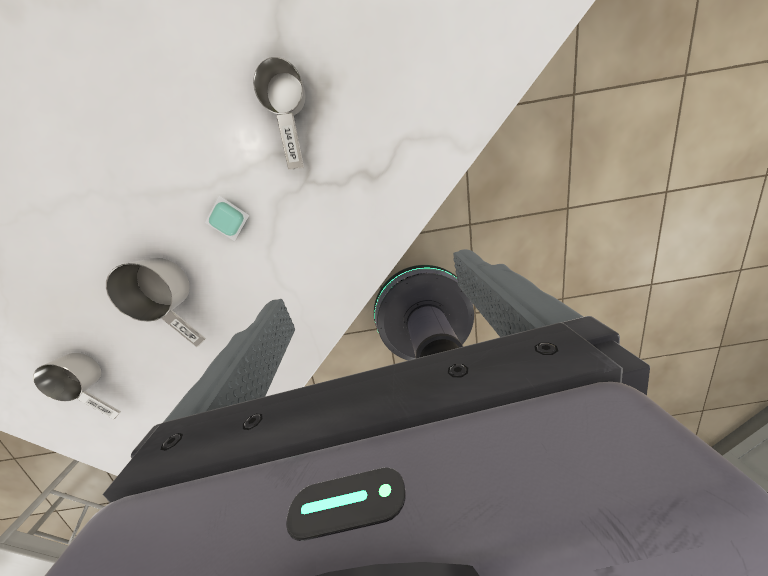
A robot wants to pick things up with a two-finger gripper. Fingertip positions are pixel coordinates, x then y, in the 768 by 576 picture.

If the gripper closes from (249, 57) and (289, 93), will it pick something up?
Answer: Yes

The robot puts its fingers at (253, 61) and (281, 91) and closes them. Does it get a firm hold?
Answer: Yes

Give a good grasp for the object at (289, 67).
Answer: [[255, 64], [283, 88]]

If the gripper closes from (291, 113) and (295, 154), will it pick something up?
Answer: No

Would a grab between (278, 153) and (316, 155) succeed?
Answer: Yes

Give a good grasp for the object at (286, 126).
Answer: [[274, 132], [311, 136]]

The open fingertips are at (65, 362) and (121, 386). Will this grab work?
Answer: No

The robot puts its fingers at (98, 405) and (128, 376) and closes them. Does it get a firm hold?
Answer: No

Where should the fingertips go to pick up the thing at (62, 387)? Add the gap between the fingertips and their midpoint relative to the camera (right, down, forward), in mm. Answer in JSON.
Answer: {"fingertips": [[54, 352], [92, 392]], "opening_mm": 84, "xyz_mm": [-502, 137, 466]}

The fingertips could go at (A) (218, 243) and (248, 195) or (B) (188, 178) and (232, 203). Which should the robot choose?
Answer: A

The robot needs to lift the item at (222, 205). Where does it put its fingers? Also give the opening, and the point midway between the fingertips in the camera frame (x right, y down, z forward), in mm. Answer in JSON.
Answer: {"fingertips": [[209, 207], [250, 230]], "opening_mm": 60, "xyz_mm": [-214, -96, 401]}

